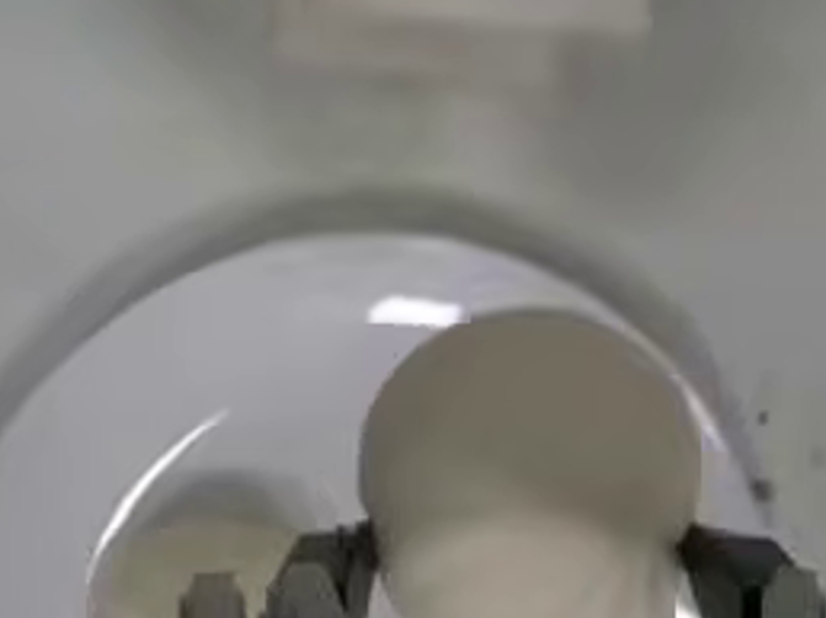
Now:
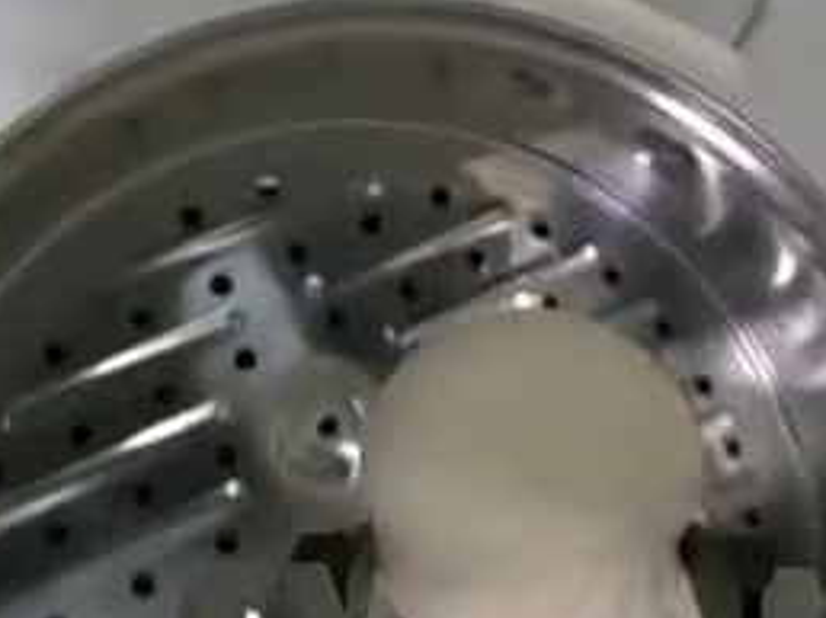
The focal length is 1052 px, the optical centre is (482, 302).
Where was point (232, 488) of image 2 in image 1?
out of view
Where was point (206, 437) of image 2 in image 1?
out of view
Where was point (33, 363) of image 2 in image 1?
out of view
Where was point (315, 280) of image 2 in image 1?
out of view
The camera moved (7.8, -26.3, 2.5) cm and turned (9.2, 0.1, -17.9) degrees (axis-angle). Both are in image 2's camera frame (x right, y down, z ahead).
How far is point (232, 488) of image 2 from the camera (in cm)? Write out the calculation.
Same point in image 1: out of view, so can't triangulate
Estimated depth ≈ 30.1 cm
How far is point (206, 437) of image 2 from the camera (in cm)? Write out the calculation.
Same point in image 1: out of view, so can't triangulate
Estimated depth ≈ 30.1 cm
